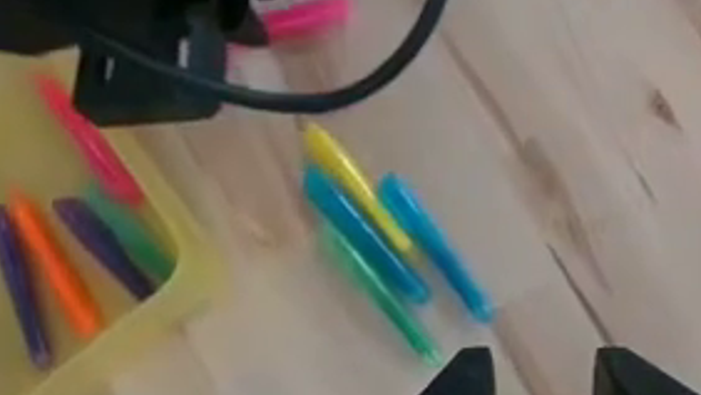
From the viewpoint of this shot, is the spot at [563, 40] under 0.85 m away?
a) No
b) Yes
b
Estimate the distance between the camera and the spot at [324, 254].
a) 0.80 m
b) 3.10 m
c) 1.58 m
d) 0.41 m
d
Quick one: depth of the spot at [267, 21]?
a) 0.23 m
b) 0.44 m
b
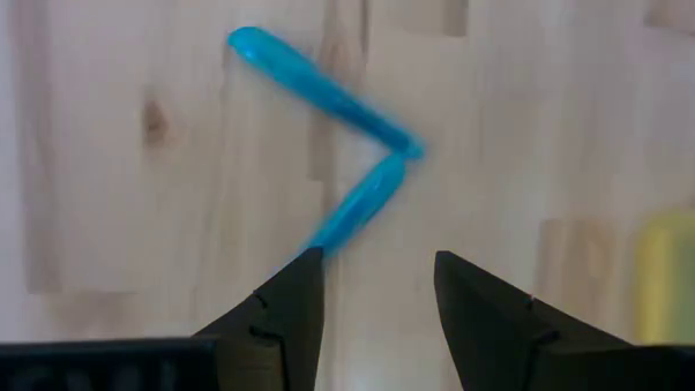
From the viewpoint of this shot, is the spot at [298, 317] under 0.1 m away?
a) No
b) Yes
b
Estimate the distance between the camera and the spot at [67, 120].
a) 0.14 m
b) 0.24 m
a
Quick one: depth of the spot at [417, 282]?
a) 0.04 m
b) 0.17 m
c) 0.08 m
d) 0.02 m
b
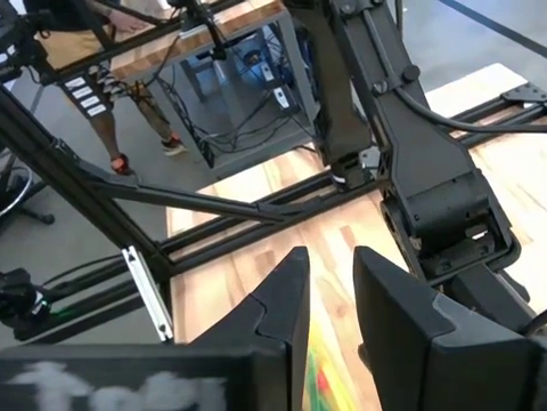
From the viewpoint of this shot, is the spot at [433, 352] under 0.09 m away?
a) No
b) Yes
b
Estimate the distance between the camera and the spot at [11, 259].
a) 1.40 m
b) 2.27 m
b
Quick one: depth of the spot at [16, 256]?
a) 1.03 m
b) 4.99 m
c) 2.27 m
c
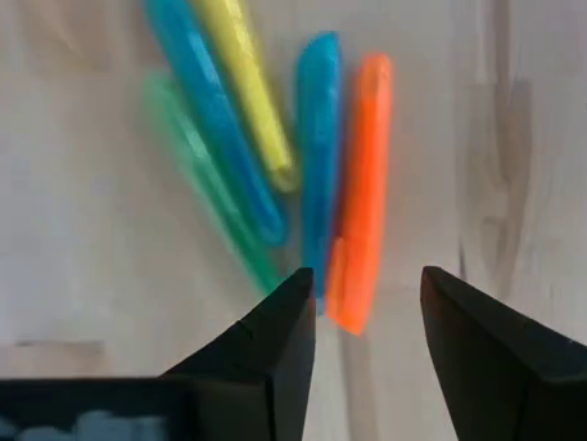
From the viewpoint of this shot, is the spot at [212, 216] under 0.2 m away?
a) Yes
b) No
a
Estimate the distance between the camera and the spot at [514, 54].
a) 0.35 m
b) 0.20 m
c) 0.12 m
c
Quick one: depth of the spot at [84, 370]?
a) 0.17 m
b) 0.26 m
a
